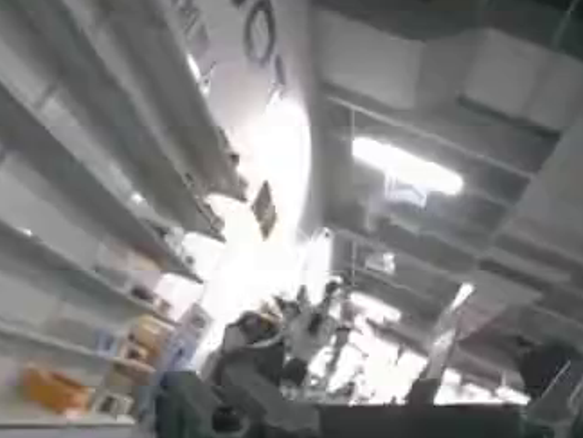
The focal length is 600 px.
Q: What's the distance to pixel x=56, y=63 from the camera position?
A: 7.8 ft
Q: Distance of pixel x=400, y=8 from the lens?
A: 16.6 ft
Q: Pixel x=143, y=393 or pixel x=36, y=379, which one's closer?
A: pixel x=36, y=379
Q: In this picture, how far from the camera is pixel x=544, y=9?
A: 15.8 ft
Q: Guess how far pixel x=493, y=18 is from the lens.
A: 15.9 ft
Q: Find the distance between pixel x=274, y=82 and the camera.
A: 16.6 ft
